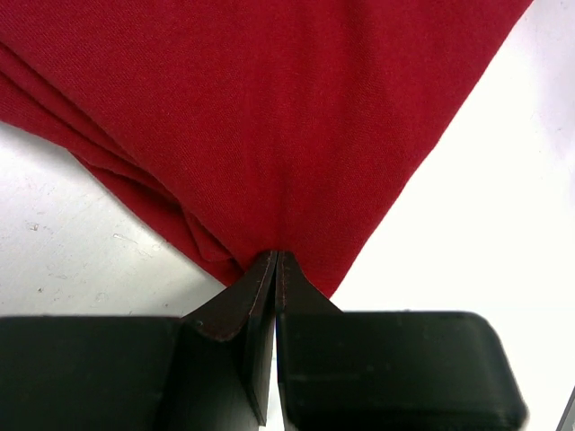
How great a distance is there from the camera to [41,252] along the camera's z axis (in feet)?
0.37

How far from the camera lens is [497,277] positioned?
0.22 metres

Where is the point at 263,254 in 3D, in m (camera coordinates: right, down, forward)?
(-0.010, 0.013, 0.135)

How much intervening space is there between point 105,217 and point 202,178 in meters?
0.04

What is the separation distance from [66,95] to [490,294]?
24.2 centimetres

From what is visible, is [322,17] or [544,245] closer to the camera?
[322,17]

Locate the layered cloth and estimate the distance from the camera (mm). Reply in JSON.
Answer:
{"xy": [269, 116], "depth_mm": 129}

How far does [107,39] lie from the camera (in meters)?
0.10

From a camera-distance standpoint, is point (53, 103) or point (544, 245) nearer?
point (53, 103)

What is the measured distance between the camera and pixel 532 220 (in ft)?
0.77

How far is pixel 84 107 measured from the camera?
100mm

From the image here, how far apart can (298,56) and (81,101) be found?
77 millimetres

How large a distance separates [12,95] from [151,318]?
100mm

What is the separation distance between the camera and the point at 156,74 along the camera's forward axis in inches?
4.28

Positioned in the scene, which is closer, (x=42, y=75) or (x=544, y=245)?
(x=42, y=75)

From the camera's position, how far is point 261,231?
0.13 m

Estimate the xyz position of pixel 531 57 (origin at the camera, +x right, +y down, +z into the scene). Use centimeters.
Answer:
(15.0, -10.1, 21.6)

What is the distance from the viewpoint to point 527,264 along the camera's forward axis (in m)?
0.24
